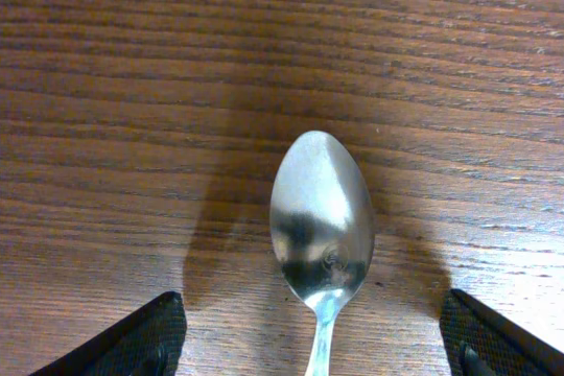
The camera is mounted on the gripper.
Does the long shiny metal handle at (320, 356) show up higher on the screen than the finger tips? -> No.
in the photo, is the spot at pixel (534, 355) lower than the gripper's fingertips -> Yes.
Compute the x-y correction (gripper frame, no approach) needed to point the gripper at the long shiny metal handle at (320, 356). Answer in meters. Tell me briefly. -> You'd go 0.002 m to the right and 0.002 m down.
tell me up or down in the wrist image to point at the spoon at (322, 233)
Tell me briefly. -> Up, in its own frame.
